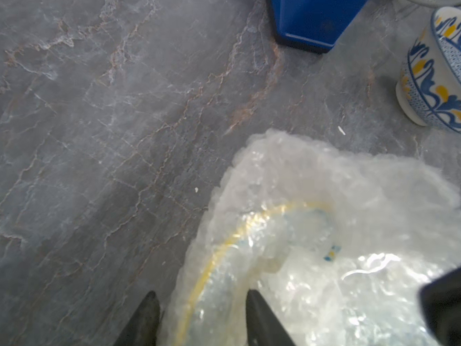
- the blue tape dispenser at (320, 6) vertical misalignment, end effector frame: up: 4 inches
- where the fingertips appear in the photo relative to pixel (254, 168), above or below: below
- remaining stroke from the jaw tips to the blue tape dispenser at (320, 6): 6 inches
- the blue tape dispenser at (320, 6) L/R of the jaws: right
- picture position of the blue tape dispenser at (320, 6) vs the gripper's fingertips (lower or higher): higher
